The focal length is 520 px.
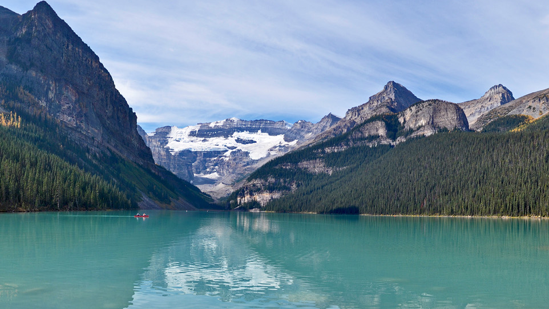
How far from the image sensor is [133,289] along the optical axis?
87.2 feet

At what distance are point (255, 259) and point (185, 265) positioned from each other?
29.6 feet

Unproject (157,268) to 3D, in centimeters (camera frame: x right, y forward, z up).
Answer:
(-843, 3599, -815)

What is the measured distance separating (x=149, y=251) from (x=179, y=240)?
1750 centimetres

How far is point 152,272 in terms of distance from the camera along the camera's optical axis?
33.6 m

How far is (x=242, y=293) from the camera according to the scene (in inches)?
1078

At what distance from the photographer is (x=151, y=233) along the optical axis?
76486 mm

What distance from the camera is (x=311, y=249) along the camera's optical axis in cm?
5667

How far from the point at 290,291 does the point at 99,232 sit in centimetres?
4845

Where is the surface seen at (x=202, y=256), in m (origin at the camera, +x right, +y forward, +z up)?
(-6.83, 46.90, -9.35)

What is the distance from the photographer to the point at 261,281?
3223 centimetres

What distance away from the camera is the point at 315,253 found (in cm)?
5270

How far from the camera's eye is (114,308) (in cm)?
2149

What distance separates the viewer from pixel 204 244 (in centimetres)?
6026

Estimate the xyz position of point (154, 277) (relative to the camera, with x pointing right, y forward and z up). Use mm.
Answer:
(-7491, 31204, -7671)

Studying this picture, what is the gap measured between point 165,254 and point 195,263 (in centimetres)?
675
